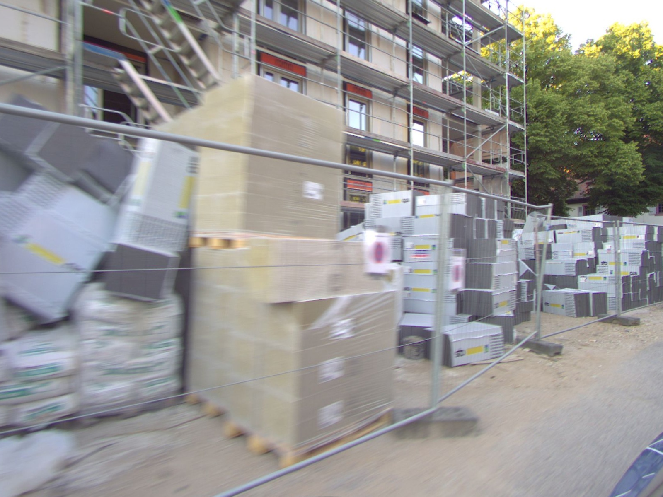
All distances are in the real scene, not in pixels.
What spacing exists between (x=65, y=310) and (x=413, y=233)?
5323 millimetres

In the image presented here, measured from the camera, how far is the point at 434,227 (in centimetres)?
695

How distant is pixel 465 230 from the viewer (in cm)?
696

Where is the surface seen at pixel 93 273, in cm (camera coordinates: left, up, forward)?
(98, -10, 169)

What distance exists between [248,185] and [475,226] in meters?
5.35

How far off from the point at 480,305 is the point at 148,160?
5.16 metres

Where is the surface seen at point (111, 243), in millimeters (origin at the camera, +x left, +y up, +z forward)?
(2178, 49, 4063)

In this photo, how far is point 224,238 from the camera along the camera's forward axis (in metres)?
3.68

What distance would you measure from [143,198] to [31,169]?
64.7 inches

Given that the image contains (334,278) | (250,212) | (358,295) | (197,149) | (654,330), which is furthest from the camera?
(654,330)

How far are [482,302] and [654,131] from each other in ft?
110

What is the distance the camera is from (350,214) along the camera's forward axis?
42.1 feet

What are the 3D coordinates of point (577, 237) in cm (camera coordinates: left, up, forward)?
(-693, 29, 1161)

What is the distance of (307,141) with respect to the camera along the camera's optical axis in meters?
3.90

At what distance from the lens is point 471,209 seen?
24.0ft

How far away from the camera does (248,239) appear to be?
3.40 metres

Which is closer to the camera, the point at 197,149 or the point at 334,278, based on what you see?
the point at 334,278

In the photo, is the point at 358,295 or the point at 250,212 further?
the point at 358,295

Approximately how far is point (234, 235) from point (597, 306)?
8769 mm

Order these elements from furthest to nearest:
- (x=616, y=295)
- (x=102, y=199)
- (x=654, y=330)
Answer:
(x=616, y=295)
(x=654, y=330)
(x=102, y=199)

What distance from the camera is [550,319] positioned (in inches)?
338

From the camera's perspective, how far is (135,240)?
11.9 ft

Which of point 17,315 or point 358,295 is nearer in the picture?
point 17,315
